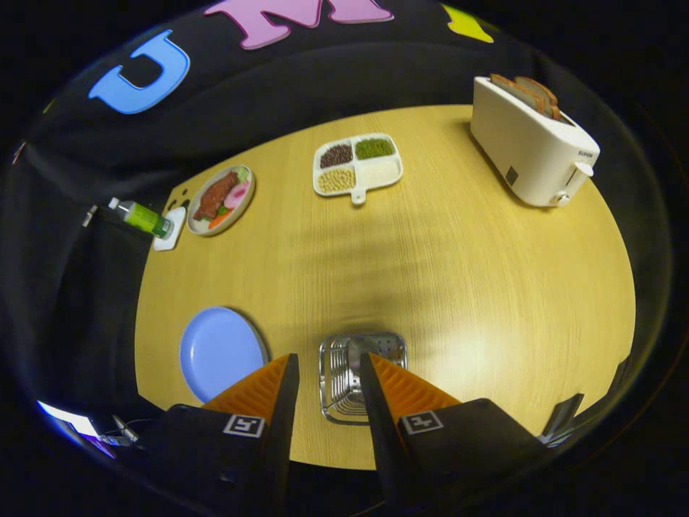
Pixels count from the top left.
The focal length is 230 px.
Locate a green bottle with one point.
(141, 215)
Where along the depth axis is the spot at pixel (197, 148), counting from the camera (meters)? Reply in plain English.
Close to 0.545 metres.
Which object has the greater depth, the spot at pixel (462, 138) or the wooden table located at (474, 288)? Reply in plain English.
The spot at pixel (462, 138) is further.
If I'm looking through this camera, how far away is the spot at pixel (139, 306) (meters)? Reply in plain English.
The depth is 0.480 metres.
Point to the round blue plate, then give the depth in meters.
(221, 352), 0.324 metres
0.9 metres: is the white divided dish farther than that from the camera?
no
